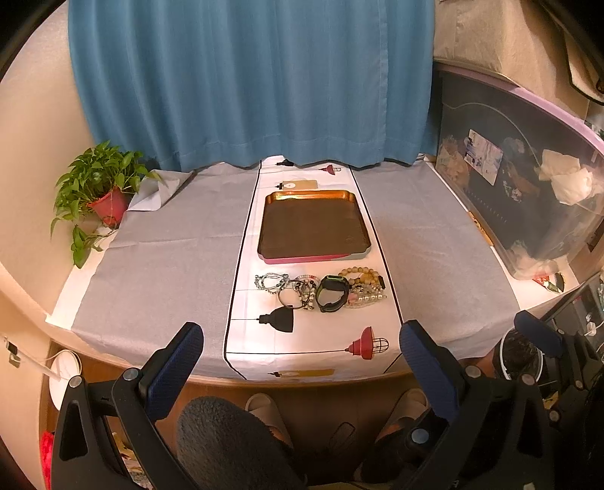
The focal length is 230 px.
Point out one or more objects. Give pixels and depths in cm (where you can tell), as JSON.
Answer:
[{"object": "large clear storage bin", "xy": [529, 181]}, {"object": "blue curtain", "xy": [248, 78], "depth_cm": 56.3}, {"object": "potted plant", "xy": [100, 188]}, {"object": "pale blue bead bracelet", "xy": [270, 281]}, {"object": "thin dark ring bracelet", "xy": [292, 297]}, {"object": "dark copper-rimmed tray", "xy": [272, 198], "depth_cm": 65.6}]

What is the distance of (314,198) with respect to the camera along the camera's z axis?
2.164 feet

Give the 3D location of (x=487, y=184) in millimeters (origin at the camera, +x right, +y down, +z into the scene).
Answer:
(528, -201, 469)

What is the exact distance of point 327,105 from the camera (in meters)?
0.62

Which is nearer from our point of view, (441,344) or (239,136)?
(441,344)

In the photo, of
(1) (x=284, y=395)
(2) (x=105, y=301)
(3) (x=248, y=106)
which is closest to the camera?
(2) (x=105, y=301)

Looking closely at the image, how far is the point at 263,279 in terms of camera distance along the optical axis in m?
0.48

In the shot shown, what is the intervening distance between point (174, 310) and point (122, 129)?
0.71 m

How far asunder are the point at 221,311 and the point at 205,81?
718 mm

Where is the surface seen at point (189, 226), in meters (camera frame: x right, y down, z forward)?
(-0.315, -0.083, 0.610)

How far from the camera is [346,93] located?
56.2cm

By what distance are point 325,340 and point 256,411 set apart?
0.51m

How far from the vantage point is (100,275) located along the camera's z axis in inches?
19.85

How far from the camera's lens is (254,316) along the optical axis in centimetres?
42.0

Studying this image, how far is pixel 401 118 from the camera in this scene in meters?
0.64

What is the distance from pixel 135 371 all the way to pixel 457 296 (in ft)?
1.75

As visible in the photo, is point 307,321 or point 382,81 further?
point 382,81

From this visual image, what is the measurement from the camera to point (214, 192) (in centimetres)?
71.7
